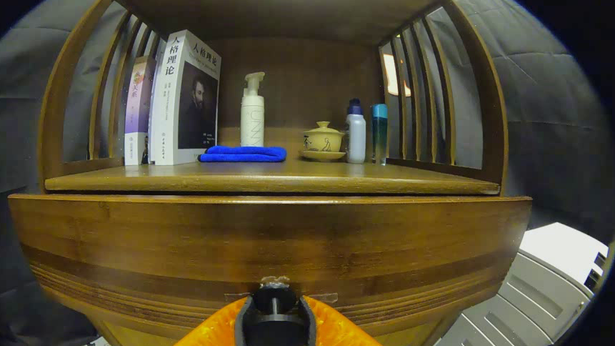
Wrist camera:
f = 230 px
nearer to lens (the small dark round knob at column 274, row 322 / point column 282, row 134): The small dark round knob at column 274, row 322
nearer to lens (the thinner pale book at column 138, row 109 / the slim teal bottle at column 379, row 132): The thinner pale book
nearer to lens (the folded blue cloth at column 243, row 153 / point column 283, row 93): The folded blue cloth at column 243, row 153
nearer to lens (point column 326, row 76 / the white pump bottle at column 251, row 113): The white pump bottle at column 251, row 113
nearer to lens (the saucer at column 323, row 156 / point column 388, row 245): Point column 388, row 245
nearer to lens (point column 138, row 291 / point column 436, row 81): Point column 138, row 291
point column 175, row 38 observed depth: 28 centimeters
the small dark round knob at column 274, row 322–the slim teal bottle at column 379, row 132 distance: 44 centimeters
